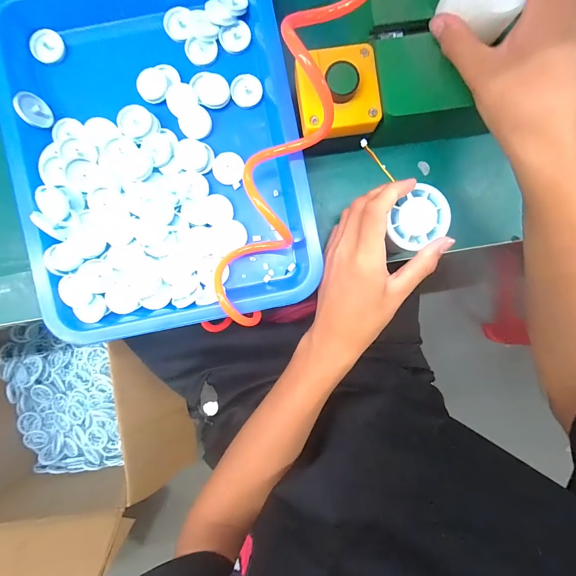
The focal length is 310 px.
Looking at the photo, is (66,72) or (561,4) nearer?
(561,4)

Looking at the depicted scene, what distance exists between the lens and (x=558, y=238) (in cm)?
24.3

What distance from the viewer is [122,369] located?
0.65 metres

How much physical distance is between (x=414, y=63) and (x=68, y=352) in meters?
0.96

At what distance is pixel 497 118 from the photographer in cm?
23.5

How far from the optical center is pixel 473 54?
0.23m

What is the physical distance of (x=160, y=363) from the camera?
0.52m

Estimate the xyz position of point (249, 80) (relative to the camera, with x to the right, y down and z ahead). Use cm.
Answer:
(-3.8, -20.7, 31.4)

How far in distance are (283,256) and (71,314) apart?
8.28 inches

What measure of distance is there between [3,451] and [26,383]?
0.586ft

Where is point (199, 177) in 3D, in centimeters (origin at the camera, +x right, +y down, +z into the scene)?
(-8.8, -10.9, 31.1)

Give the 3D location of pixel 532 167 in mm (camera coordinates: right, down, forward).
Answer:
(181, -89, 233)

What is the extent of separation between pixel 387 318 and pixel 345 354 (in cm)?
4.8

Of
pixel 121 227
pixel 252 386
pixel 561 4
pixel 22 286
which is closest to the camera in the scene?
pixel 561 4

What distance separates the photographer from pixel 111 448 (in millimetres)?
827

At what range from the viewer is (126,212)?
0.29 metres

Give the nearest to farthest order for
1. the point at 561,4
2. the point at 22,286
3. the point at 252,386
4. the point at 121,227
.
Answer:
the point at 561,4
the point at 121,227
the point at 22,286
the point at 252,386

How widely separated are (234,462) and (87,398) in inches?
27.10

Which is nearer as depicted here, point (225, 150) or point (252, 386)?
point (225, 150)

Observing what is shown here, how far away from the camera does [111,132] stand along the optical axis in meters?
0.30

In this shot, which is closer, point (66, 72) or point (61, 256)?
point (61, 256)

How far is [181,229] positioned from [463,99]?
0.27 meters

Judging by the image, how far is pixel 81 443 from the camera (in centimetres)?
82.7
